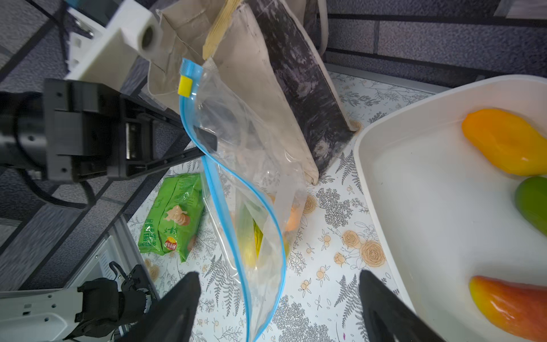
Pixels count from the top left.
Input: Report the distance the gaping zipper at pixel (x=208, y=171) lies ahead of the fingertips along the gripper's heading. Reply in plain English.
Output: The approach-axis offset between the TCP and the gaping zipper at pixel (x=208, y=171) is 10.6 cm.
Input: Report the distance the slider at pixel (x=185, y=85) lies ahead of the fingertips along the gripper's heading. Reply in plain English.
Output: The approach-axis offset between the TCP and the slider at pixel (x=185, y=85) is 11.7 cm.
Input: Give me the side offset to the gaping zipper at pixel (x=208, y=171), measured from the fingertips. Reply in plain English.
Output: The left/right displacement of the gaping zipper at pixel (x=208, y=171) relative to the tool tip is 6.8 cm left.
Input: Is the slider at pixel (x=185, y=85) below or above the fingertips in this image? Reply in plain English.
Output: The slider at pixel (x=185, y=85) appears above the fingertips in the image.
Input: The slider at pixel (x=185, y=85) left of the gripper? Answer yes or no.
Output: Yes.
